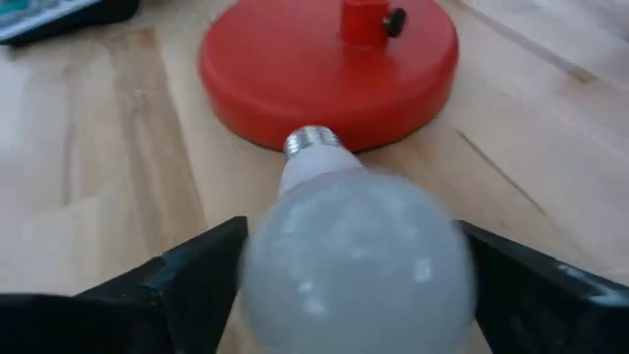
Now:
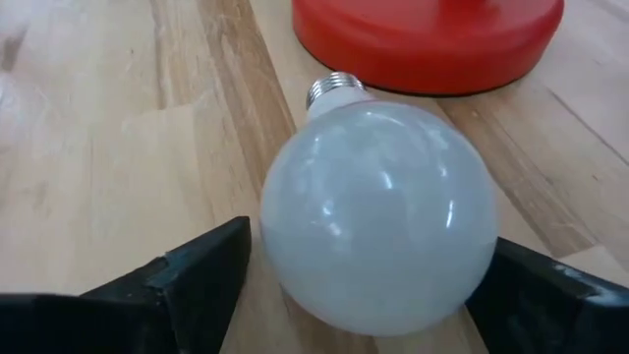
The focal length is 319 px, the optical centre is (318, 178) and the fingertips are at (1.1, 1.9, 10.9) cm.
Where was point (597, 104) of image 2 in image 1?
[503, 140]
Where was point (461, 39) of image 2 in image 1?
[373, 95]
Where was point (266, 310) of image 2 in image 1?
out of view
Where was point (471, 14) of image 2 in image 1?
[378, 70]
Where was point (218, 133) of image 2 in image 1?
[123, 224]
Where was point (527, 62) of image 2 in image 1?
[436, 103]
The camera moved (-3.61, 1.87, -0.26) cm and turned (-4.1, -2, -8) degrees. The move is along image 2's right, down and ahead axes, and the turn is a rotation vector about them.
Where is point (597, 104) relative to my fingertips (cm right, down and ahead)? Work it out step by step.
Match in image 1: (503, 140)
Lens distortion: small
Corrected for the turn = (503, 140) rotated by (4.1, 2, 8) degrees = (525, 143)
Parallax in x = 525 − 597 = -72 px
Pixels from centre = 525 − 318 = 207 px
Depth = (focal length × move right − pixels from centre × move ahead) ÷ parallax = (319 × (-3.61) − 207 × (-0.26)) ÷ (-72) = (-1151.59 − (-53.82)) ÷ (-72) = -1097.77 ÷ (-72) = 15.2 cm
Right of the camera ≈ 13.5 cm
Down from the camera ≈ -3.6 cm
From the fingertips = (right, down, depth) − fingertips = (13.5, -3.6, 15.2) − (1.1, 1.9, 10.9) = (12.4, -5.5, 4.3) cm
Between the fingers? no
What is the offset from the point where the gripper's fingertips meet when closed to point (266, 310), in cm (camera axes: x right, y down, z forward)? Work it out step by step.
Match in image 1: out of view, so can't triangulate
Depth by eye ≈ 9.9 cm
Right of the camera = (x − centre x) × depth ÷ focal length = (266 − 318) × 9.9 ÷ 319 = -1.6 cm
Down from the camera = (y − centre y) × depth ÷ focal length = (310 − 178) × 9.9 ÷ 319 = 4.1 cm
From the fingertips = (right, down, depth) − fingertips = (-1.6, 4.1, 9.9) − (1.1, 1.9, 10.9) = (-2.7, 2.2, -1.0) cm
Between the fingers? maybe
